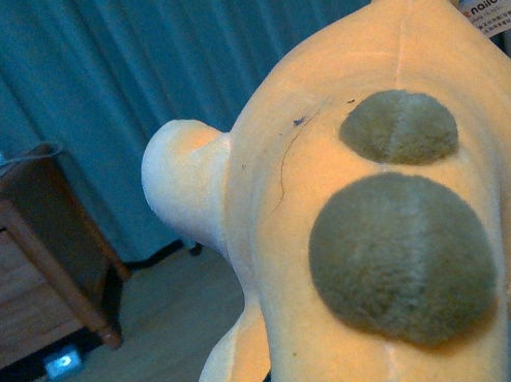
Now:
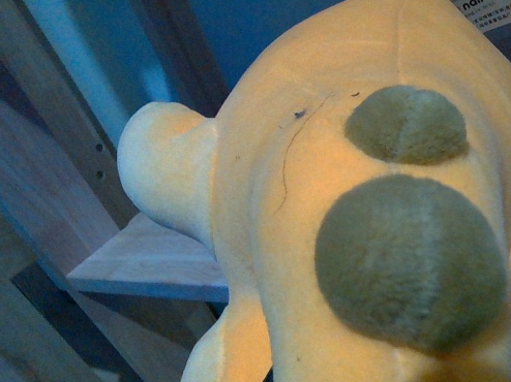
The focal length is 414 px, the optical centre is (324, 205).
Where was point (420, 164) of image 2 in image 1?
[412, 164]
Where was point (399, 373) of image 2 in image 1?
[392, 365]
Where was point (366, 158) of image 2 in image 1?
[360, 159]
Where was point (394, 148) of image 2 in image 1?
[386, 148]
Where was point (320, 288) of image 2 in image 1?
[316, 283]
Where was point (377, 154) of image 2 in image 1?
[369, 155]
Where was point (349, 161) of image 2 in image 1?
[344, 159]
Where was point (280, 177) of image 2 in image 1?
[278, 175]
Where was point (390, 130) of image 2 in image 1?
[385, 129]
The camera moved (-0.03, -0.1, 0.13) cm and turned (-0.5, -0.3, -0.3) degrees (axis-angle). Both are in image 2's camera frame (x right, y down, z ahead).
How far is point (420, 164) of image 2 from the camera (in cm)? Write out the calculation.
In image 1: (412, 164)
Lens distortion: small
With the camera's turn undone = (412, 164) rotated by (0.5, 0.3, 0.3) degrees = (415, 161)
Parallax in x = 415 - 420 = -5 px, too small to triangulate
Depth by eye ≈ 6.4 cm
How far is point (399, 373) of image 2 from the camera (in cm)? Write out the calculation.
In image 1: (392, 365)
Lens distortion: small
With the camera's turn undone = (392, 365) rotated by (0.5, 0.3, 0.3) degrees = (393, 361)
Parallax in y = 361 - 373 = -12 px
Pixels from centre = 361 - 205 = 156 px
Depth = (focal length * move down - pixels from centre * move ahead) / parallax = (414 * (-0.1) - 156 * 0.13) / (-12) = (-41.4 - 20.28) / (-12) = -61.68 / (-12) = 5.1 cm
